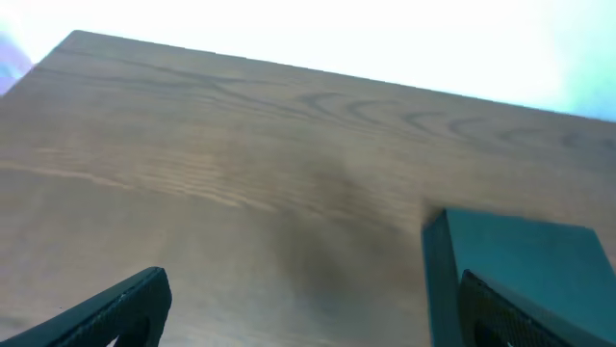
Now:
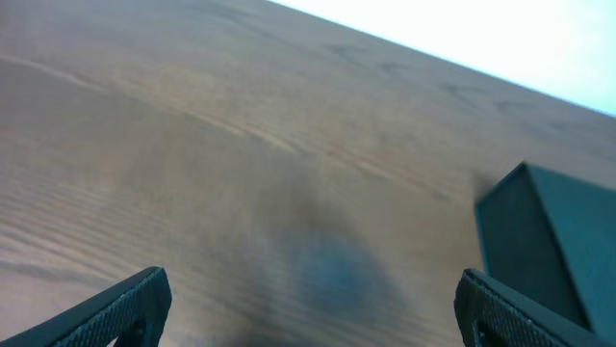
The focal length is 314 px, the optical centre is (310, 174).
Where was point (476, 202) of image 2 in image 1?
[423, 229]
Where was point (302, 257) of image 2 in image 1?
[290, 299]
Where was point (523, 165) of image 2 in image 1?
[444, 209]
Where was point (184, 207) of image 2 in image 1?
[204, 275]
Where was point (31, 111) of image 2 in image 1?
[85, 217]
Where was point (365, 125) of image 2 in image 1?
[333, 175]
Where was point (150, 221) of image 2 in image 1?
[183, 290]
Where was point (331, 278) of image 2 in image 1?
[312, 311]
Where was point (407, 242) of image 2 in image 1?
[367, 273]
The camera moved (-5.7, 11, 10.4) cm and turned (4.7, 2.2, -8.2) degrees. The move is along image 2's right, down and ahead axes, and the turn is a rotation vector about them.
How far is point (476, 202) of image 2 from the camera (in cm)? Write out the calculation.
Same point in image 1: (423, 229)
Lens distortion: small
With the camera's turn undone = (423, 229) rotated by (-4.7, -2.2, 8.2) degrees = (401, 270)
Shift in x = 401 - 476 = -75 px
Pixels from centre = 401 - 310 = 91 px
Depth = (focal length * move right - pixels from centre * move ahead) / shift = (314 * (-5.7) - 91 * 10.4) / (-75) = (-1789.8 - 946.4) / (-75) = -2736.2 / (-75) = 36.5 cm
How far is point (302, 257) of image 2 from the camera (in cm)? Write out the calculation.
Same point in image 1: (290, 299)
Lens distortion: small
With the camera's turn undone = (290, 299) rotated by (-4.7, -2.2, 8.2) degrees = (257, 325)
Shift in y = 325 - 257 = 68 px
Pixels from centre = 325 - 174 = 151 px
Depth = (focal length * move down - pixels from centre * move ahead) / shift = (314 * 11 - 151 * 10.4) / 68 = (3454 - 1570.4) / 68 = 1883.6 / 68 = 27.7 cm
